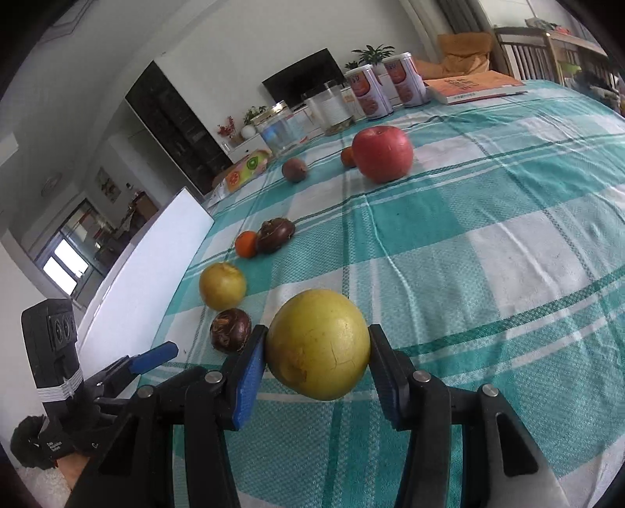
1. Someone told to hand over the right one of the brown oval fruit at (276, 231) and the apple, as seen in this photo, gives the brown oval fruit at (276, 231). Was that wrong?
yes
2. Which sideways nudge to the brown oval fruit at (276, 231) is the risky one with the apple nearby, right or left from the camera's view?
right
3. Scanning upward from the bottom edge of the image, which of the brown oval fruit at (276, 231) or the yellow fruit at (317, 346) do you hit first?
the yellow fruit
